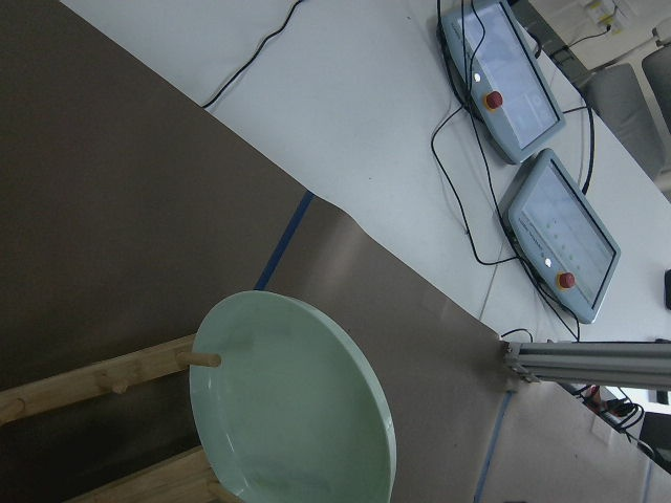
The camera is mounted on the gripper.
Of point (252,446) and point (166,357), point (252,446) is higher.
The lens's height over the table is 0.476 m.
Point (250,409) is 0.114 m above the table.
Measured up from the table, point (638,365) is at 0.186 m.
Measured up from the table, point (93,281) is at 0.000 m.
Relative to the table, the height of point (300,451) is 0.150 m.
